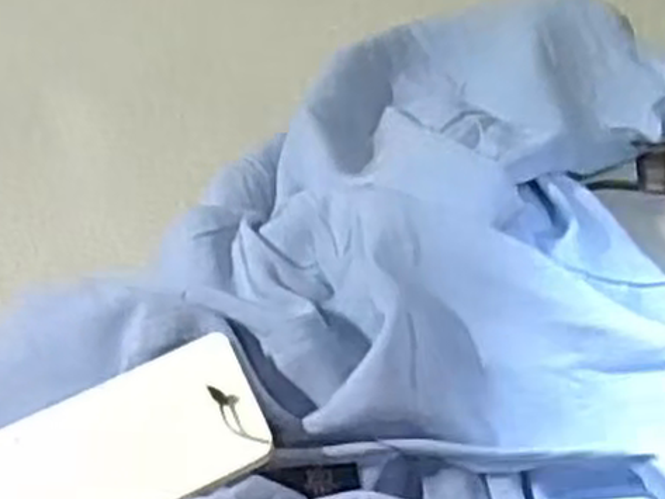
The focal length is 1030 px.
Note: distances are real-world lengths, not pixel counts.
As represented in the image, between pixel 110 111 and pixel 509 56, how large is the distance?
199 mm

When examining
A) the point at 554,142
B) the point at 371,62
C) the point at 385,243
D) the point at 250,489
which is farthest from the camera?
the point at 371,62

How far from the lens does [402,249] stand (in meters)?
0.356

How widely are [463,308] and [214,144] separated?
0.609 feet

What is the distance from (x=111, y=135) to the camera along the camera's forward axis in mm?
497

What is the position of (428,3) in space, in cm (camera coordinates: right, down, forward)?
(5.2, -13.4, 56.6)

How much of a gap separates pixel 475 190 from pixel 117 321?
0.132 m

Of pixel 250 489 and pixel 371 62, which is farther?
pixel 371 62

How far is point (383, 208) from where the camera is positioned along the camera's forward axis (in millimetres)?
364

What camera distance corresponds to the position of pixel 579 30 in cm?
53.3

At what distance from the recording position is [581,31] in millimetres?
532

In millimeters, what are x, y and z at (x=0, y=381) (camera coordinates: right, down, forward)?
(-112, 45, 344)

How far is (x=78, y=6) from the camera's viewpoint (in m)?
0.562

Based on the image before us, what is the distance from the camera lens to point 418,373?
34.0 cm

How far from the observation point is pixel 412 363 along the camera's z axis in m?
0.340

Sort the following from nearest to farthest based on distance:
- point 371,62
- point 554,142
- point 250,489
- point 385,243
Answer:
point 250,489 < point 385,243 < point 554,142 < point 371,62

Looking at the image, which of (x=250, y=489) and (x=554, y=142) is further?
(x=554, y=142)

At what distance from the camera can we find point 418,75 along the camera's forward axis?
0.513 meters

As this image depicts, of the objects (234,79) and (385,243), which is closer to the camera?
(385,243)

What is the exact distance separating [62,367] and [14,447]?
3.4 centimetres

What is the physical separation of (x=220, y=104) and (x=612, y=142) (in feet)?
0.620

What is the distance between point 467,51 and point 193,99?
13.9 cm

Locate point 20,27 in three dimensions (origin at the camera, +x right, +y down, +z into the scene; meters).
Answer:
(-0.170, -0.121, 0.548)
